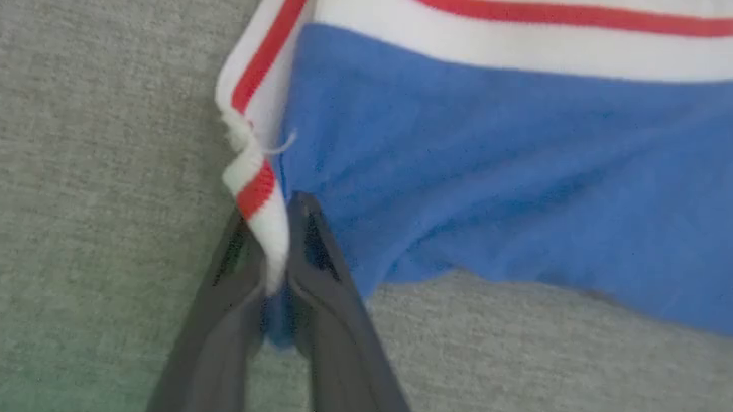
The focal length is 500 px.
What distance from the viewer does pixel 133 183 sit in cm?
8.8

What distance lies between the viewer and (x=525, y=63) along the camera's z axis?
0.391ft

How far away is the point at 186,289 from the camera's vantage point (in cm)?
9.1

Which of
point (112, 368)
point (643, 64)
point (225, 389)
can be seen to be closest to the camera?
point (225, 389)

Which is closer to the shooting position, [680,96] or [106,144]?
[106,144]

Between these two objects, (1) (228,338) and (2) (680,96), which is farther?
(2) (680,96)

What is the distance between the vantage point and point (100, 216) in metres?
0.086

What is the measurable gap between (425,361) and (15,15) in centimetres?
10.7

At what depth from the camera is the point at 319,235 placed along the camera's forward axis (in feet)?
0.294

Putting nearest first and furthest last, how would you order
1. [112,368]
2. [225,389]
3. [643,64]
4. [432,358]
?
1. [225,389]
2. [112,368]
3. [432,358]
4. [643,64]

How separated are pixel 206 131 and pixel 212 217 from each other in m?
0.017

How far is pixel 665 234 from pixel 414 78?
68 millimetres

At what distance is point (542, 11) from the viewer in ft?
0.396

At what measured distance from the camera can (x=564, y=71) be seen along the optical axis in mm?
121

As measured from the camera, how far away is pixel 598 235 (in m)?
0.120

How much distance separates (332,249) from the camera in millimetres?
87

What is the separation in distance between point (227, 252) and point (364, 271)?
1.12 inches

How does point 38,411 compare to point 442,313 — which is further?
point 442,313

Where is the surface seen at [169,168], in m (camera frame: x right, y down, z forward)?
(-0.038, -0.007, 0.091)

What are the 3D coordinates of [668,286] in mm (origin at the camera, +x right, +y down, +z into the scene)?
(67, 18, 129)

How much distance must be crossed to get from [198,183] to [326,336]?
4.0cm

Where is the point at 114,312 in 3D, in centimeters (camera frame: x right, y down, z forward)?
(-4.7, 2.0, 8.6)

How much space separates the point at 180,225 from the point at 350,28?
0.053m
